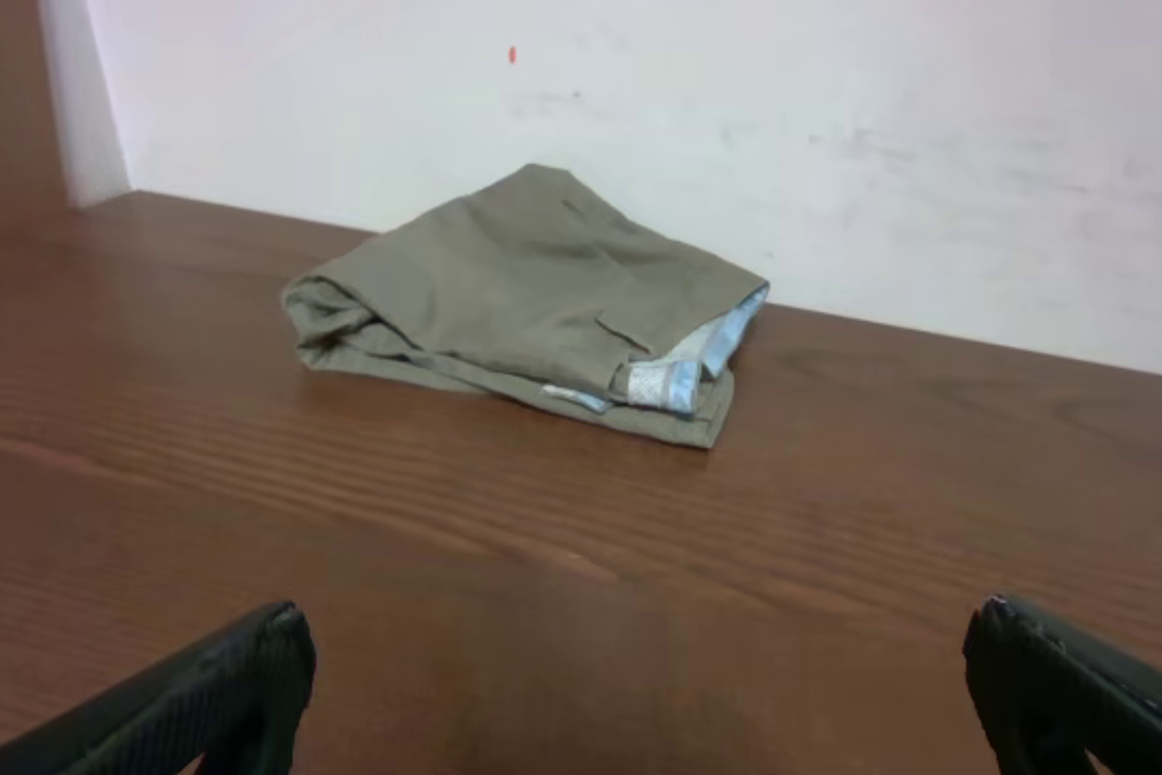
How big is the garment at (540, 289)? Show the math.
Physical size ≈ 26.1 cm
Endpoints: (354, 251), (742, 332)
Size in pixels = √((742 - 354)² + (332 - 251)²) = 396 px
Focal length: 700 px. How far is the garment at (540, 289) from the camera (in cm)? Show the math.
Distance from the camera = focal length · physical size / size in pixels = 700 · 26.1 / 396 = 46.1 cm
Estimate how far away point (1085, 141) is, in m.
0.51
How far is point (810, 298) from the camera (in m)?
0.61
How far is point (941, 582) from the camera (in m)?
0.35
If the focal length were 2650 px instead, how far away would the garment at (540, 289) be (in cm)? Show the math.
Distance from the camera = focal length · physical size / size in pixels = 2650 · 26.1 / 396 = 174.7 cm
